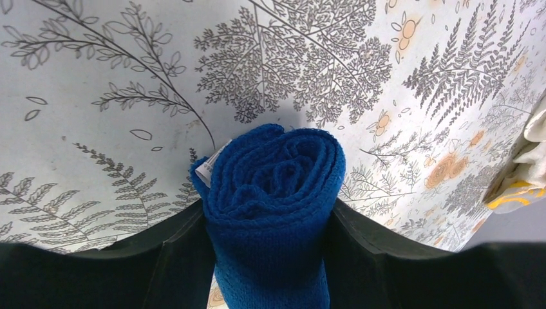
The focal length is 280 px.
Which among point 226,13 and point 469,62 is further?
point 469,62

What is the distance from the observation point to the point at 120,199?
0.400 feet

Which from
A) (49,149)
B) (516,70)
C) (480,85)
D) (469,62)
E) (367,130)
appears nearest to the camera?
(49,149)

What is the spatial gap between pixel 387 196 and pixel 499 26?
0.160 meters

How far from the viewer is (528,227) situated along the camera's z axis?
1.841 feet

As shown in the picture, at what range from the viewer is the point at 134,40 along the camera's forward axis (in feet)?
0.306

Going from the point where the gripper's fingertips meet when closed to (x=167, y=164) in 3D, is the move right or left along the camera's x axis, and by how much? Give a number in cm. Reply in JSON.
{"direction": "left", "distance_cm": 4.6}

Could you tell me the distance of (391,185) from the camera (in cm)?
25.3

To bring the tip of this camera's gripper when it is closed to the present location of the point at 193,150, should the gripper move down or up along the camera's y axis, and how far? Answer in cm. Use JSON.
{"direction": "up", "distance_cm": 2.2}

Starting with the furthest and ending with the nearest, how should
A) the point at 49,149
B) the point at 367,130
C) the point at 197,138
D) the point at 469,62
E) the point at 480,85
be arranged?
1. the point at 480,85
2. the point at 469,62
3. the point at 367,130
4. the point at 197,138
5. the point at 49,149

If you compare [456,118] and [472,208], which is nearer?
[456,118]

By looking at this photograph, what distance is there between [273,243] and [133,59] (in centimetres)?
8.3

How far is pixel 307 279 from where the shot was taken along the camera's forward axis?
12.2 cm

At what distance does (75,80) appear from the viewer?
0.091 metres

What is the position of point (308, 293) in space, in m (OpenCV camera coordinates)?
(0.016, 0.064, 0.128)

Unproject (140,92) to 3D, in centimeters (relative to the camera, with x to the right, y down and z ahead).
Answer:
(-5.0, -2.4, 10.3)

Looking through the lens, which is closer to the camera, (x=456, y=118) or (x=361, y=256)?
(x=361, y=256)

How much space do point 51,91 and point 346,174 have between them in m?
0.175

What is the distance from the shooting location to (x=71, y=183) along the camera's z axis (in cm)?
10.7

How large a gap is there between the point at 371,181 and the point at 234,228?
0.159 meters

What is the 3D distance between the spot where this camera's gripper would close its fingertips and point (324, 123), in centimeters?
5.3

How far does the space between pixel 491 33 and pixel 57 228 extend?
0.296 metres

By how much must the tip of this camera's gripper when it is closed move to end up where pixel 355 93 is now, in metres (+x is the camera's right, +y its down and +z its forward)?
(0.051, -0.058, 0.015)

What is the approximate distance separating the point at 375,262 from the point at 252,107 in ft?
0.294

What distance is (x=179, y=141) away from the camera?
12.2cm

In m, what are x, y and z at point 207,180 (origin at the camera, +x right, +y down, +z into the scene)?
(-0.031, 0.011, 0.126)

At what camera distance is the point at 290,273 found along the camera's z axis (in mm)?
116
